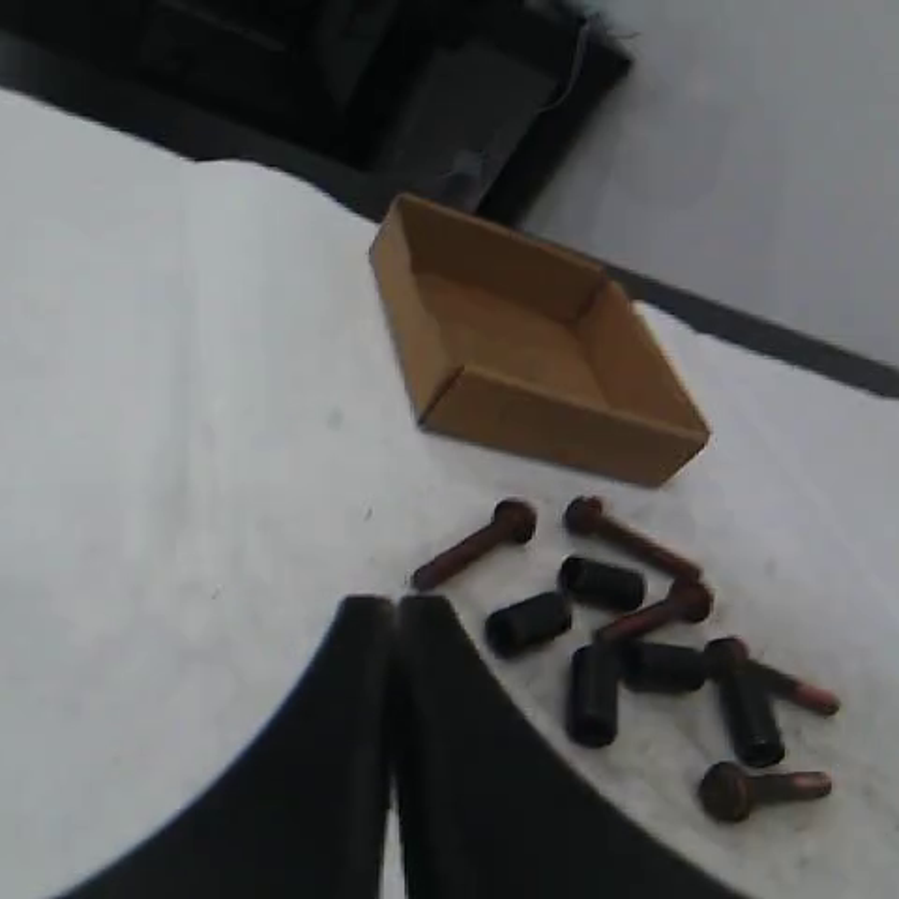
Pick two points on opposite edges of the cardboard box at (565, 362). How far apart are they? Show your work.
Real size ~ 17.4 cm
Opposite edges: (385, 301), (693, 406)
Apparent size = sqrt((693 - 385)**2 + (406 - 301)**2) = 325 px
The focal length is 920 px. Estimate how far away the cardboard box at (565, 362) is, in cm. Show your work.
Distance = focal length * real size / apparent size = 920 * 17.4 / 325 = 49.3 cm
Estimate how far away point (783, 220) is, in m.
1.111
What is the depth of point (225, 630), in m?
0.290
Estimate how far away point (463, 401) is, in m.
0.414
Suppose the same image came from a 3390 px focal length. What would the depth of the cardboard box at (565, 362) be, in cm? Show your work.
Distance = focal length * real size / apparent size = 3390 * 17.4 / 325 = 181.5 cm
